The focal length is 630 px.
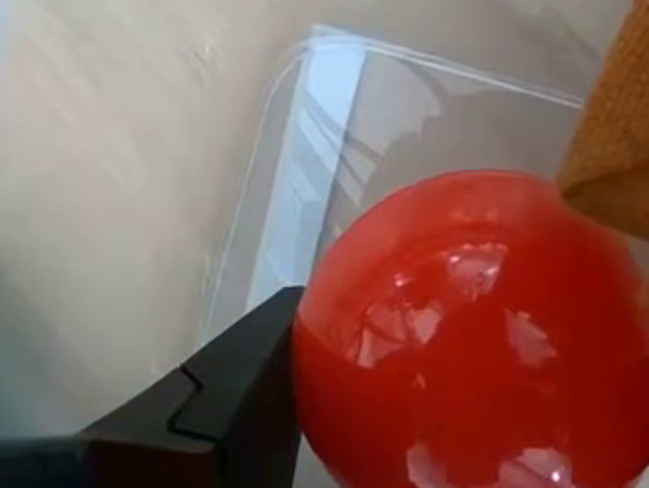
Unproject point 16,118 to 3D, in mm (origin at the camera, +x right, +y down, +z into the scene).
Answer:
(-68, -28, 150)

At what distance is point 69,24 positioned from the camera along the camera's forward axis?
0.468ft

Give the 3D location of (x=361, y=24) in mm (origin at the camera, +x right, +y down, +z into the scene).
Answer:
(8, -44, 125)

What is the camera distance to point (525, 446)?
0.077 meters

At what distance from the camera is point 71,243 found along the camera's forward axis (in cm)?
15.1

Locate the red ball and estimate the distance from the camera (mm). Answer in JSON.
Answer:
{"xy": [474, 369], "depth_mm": 78}

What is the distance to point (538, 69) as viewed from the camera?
0.116 meters

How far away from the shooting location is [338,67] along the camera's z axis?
127mm

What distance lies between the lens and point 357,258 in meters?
0.086

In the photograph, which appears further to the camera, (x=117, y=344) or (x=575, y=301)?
(x=117, y=344)

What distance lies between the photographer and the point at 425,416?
3.12 inches

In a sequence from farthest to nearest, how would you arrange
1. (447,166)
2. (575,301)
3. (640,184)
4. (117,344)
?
(117,344), (447,166), (575,301), (640,184)

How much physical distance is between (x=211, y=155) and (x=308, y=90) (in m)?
0.025

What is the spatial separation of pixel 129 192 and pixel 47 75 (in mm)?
31

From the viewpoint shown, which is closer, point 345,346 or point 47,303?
point 345,346

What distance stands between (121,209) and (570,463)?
0.354 feet

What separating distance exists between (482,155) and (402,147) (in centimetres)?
1.6

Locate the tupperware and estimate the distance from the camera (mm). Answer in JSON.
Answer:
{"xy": [320, 61], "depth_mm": 128}

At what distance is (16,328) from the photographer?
6.26 inches
